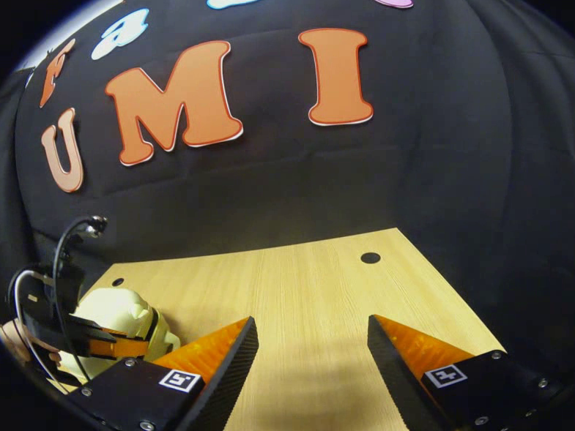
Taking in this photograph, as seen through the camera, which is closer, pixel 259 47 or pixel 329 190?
pixel 259 47

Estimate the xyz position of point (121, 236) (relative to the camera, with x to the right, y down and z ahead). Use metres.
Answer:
(-0.560, 0.075, 0.645)

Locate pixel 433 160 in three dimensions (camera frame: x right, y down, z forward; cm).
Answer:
(40.7, -18.0, 55.5)

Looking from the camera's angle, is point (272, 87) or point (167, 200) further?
point (167, 200)

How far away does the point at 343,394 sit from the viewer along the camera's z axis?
0.25 metres

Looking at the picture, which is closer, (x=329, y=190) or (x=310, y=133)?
(x=310, y=133)

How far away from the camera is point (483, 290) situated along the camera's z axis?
512mm

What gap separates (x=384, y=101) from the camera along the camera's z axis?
471 millimetres

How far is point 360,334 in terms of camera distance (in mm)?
358

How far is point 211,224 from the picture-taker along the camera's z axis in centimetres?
64.1

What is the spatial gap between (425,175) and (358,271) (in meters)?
0.36

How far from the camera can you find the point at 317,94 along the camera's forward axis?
0.47m

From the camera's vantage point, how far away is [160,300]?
530 millimetres

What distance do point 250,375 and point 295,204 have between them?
470 millimetres

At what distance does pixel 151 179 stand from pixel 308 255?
49.5 cm

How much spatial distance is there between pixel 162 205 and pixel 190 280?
9.87 inches

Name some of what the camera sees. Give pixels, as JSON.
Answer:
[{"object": "suitcase", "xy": [117, 317]}]

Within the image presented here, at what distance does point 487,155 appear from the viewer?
1.371 ft
